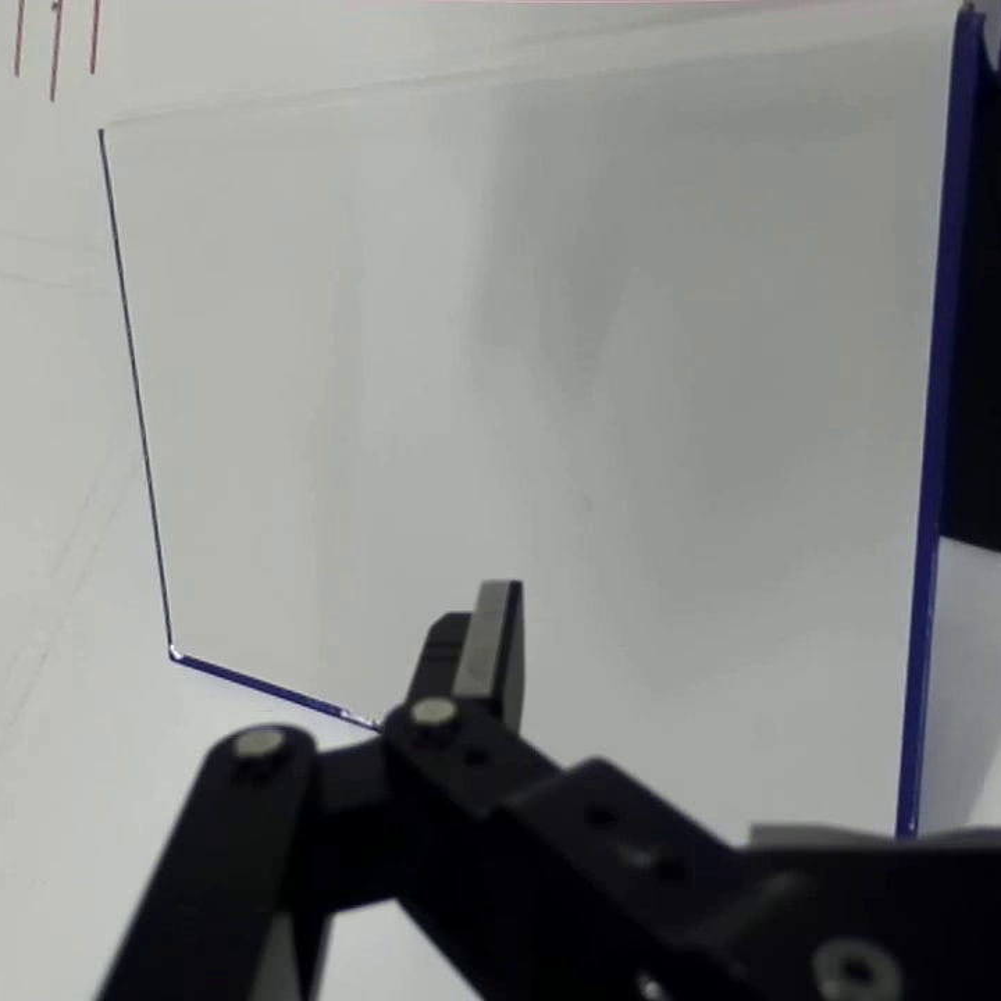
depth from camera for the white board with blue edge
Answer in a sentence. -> The picture puts the white board with blue edge at a depth of 21.0 centimetres.
